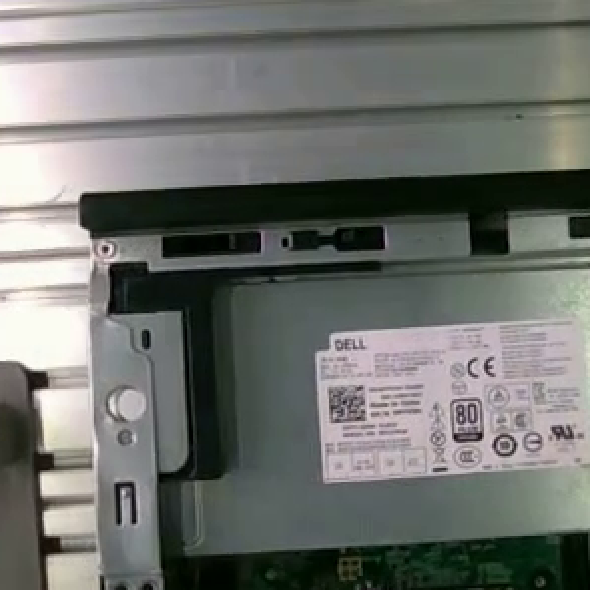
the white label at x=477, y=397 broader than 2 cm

Yes

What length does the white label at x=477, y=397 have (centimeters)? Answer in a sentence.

The span of the white label at x=477, y=397 along its longest direction is 7.6 cm.

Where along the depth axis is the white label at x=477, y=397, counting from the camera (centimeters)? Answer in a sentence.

In this image, the depth of the white label at x=477, y=397 is roughly 22.5 cm.

